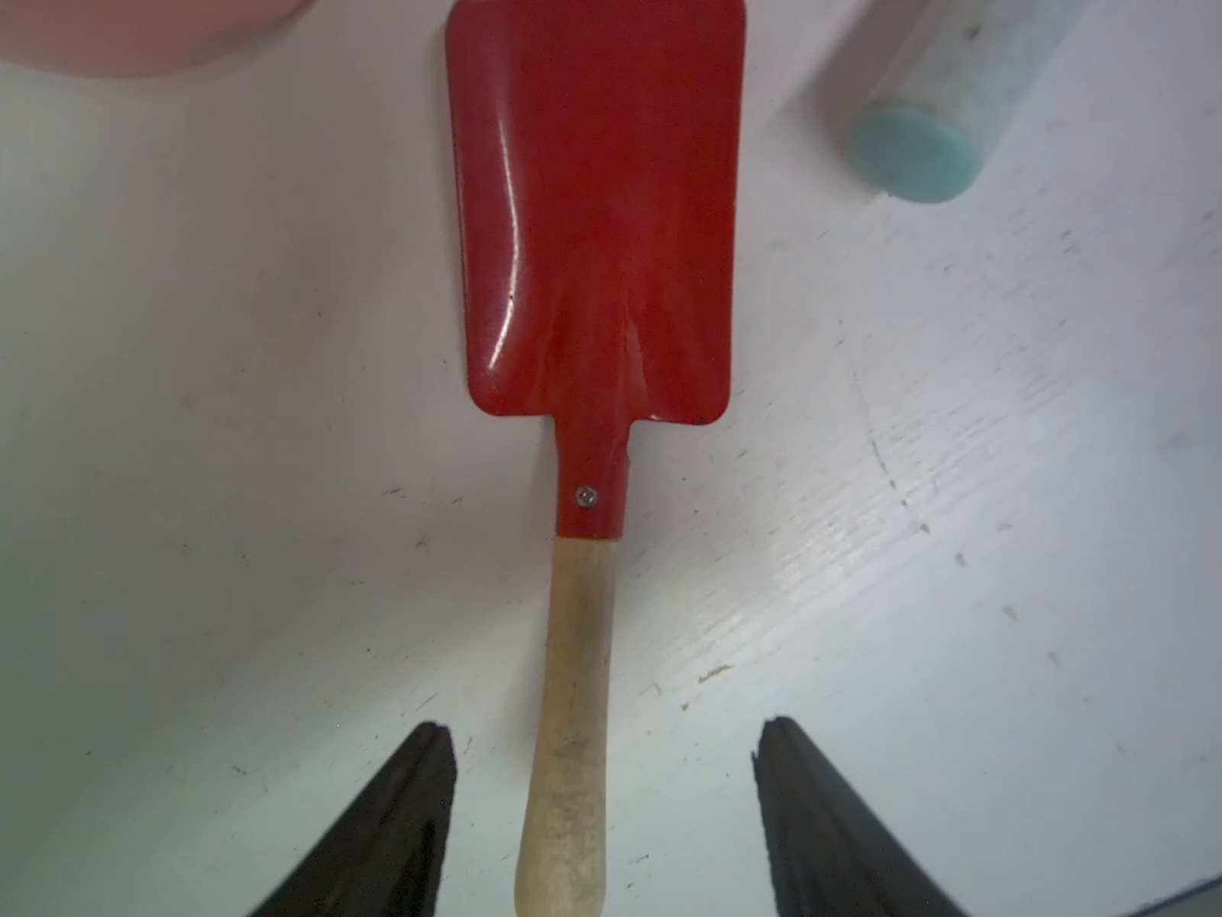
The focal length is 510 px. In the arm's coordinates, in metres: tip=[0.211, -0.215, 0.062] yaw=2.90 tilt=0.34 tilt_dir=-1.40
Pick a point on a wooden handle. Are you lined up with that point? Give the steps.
Wooden handle: at (573, 675)
Where the gripper would land: (635, 609)
Error right in the image ≈ -0.012 m
Error up in the image ≈ -0.004 m
Image right, in the arm's axes = (cos(yaw), sin(yaw)) = (cos(2.90), sin(2.90)) = (-0.971, 0.239)
Image up, in the arm's axes = (-sin(yaw), cos(yaw)) = (-0.239, -0.971)
Move = error right × image right + error up × image up = -0.012 × (-0.971, 0.239) + (-0.004) × (-0.239, -0.971) = (0.013, 0.001) m
Goal = tip + move = (0.211, -0.215) + (0.013, 0.001) = (0.224, -0.214) m
Length of the move = √(0.013² + 0.001²) = 0.013 m
Lined up (within 0.02 m)? 0.013 < 0.02, so yes
